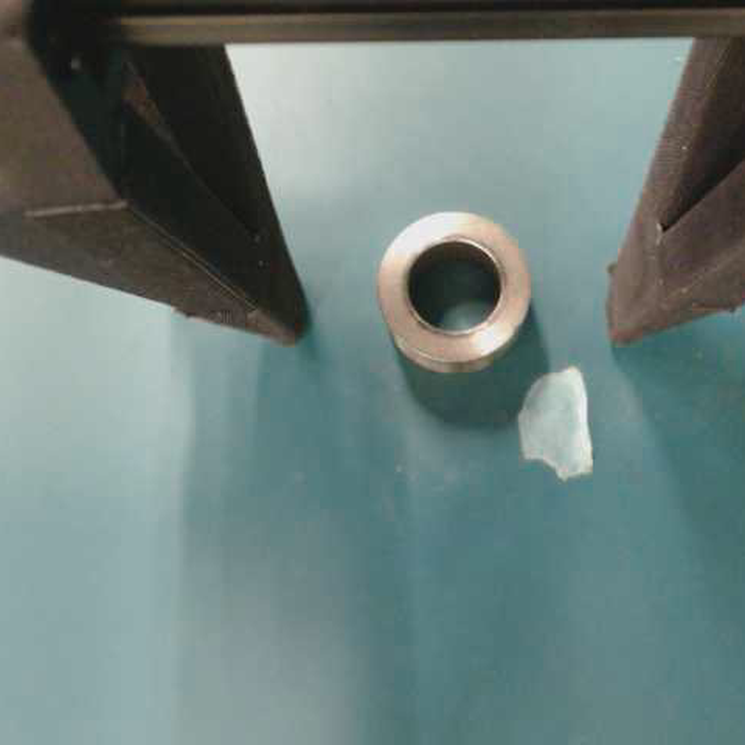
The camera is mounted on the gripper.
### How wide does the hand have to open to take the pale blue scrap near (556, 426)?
0.012 metres

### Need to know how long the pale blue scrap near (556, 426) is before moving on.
0.018 metres

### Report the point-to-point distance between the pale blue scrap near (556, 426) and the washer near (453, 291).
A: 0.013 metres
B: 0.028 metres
B

